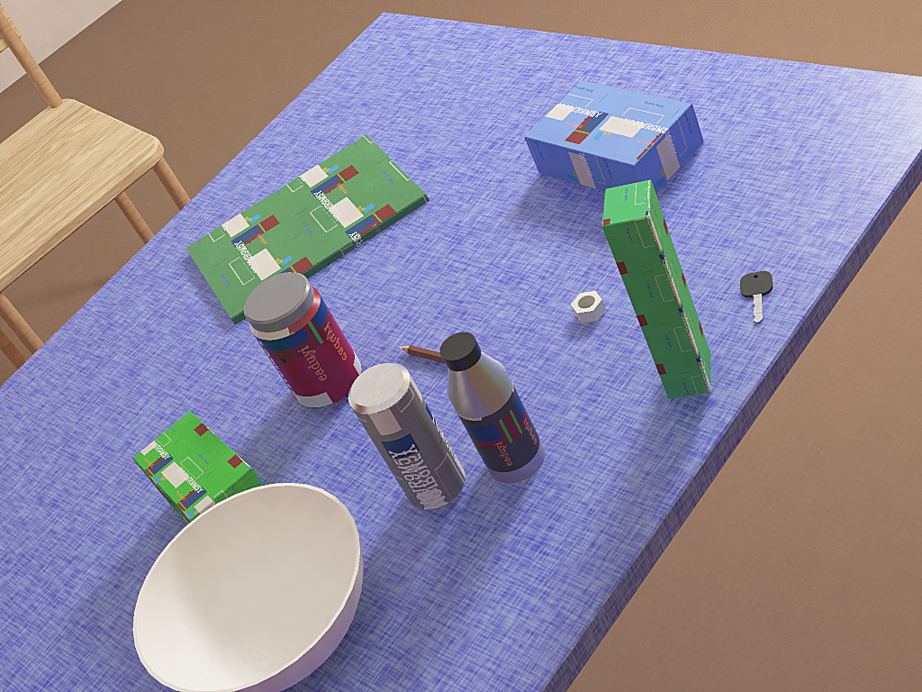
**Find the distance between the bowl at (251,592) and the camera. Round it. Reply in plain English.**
In camera coordinates, the bowl at (251,592) has a depth of 4 feet.

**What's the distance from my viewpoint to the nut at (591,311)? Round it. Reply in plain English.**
The nut at (591,311) appears at a camera distance of 4 feet.

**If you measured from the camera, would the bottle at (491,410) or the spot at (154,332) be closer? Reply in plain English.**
Comparing how far the bottle at (491,410) and the spot at (154,332) are from the camera, the nearer is the bottle at (491,410).

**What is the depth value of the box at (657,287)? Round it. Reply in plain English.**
The distance between the lens and the box at (657,287) is 3 feet.

